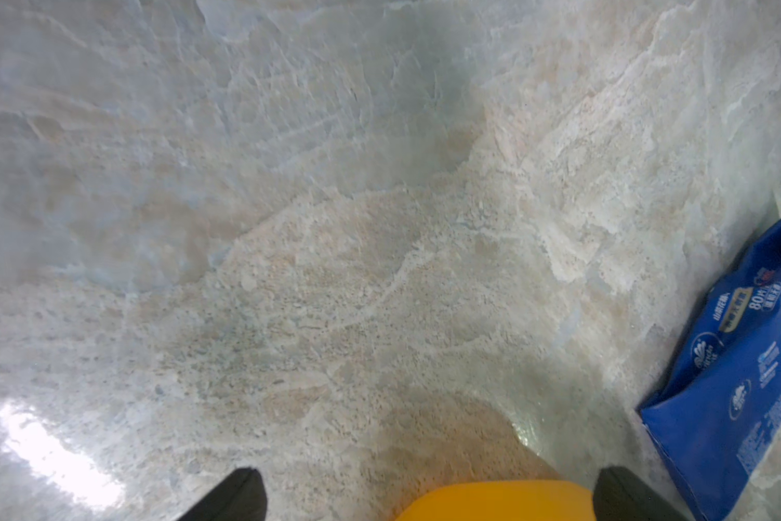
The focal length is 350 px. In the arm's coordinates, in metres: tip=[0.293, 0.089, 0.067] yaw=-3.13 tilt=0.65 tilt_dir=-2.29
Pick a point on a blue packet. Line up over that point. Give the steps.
Blue packet: pixel (712, 418)
Where the gripper would land: (365, 413)
Gap right in the image ≈ 0.224 m
Gap up in the image ≈ -0.031 m
Image right, in the arm's axes = (cos(yaw), sin(yaw)) = (cos(-3.13), sin(-3.13)) = (-1.000, -0.012)
Image up, in the arm's axes = (-sin(yaw), cos(yaw)) = (0.012, -1.000)
Move = gap right × image right + gap up × image up = 0.224 × (-1.000, -0.012) + (-0.031) × (0.012, -1.000) = (-0.224, 0.028) m
New position = tip + move = (0.293, 0.089) + (-0.224, 0.028) = (0.069, 0.117) m
Distance to move = √((-0.224)² + 0.028²) = 0.226 m
Lined up to begin with (within 0.02 m)? 0.226 ≥ 0.02, so no
